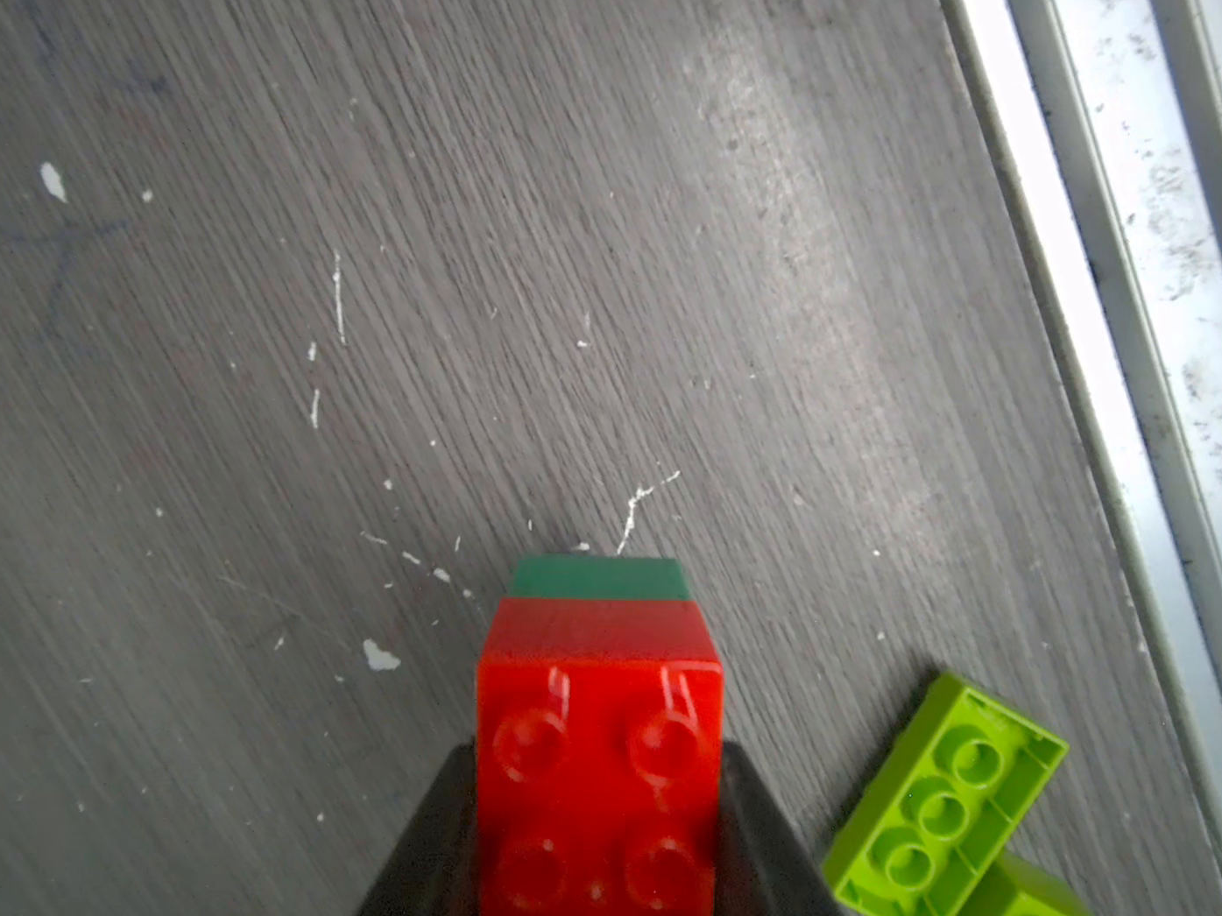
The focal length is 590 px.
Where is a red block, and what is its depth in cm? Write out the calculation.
Pixel: (596, 677)
Edges: (477, 795), (717, 798)
Apparent size = √((717 − 477)² + (798 − 795)²) = 240 px
Real size ≈ 2.9 cm
Distance from the camera = focal length × real size ÷ apparent size = 590 × 2.9 ÷ 240 = 7.1 cm
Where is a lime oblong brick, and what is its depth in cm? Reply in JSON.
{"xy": [964, 776], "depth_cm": 15.4}
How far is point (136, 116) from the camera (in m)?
0.14
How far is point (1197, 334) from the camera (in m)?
0.15
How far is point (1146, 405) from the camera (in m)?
0.15
